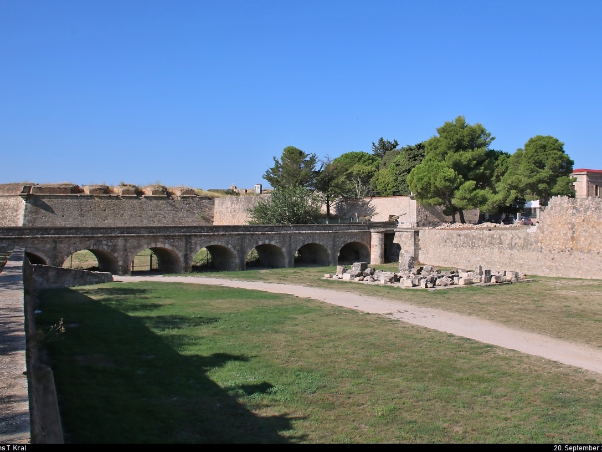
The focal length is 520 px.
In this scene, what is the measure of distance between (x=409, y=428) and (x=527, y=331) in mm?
7416

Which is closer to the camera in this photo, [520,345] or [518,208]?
[520,345]

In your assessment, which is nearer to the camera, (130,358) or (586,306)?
(130,358)

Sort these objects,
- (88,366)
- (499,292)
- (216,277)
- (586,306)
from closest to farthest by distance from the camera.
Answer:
(88,366)
(586,306)
(499,292)
(216,277)

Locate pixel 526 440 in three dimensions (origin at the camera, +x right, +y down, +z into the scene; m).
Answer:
(2.71, 2.57, 6.20)

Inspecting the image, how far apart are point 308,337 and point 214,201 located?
3134cm

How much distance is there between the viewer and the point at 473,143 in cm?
3673

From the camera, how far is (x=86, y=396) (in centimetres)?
706

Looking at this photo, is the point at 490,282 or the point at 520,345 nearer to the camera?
the point at 520,345

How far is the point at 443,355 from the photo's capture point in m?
10.2

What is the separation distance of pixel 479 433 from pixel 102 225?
104 feet

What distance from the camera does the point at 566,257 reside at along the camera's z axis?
73.6 ft

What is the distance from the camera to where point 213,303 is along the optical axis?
1594cm

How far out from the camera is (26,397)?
377 cm

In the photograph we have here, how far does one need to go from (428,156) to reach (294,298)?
22836 mm

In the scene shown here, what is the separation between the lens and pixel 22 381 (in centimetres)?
414

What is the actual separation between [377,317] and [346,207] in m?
27.1

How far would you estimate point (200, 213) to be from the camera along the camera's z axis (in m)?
39.5

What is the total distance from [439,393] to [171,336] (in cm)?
570

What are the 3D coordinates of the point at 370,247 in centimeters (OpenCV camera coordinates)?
(450, 139, 3343)

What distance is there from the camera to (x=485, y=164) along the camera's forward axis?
36.5 m

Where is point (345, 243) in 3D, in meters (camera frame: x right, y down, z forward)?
(2.78, 1.08, 32.46)

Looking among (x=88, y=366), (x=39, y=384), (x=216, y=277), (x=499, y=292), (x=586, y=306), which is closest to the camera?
(x=39, y=384)
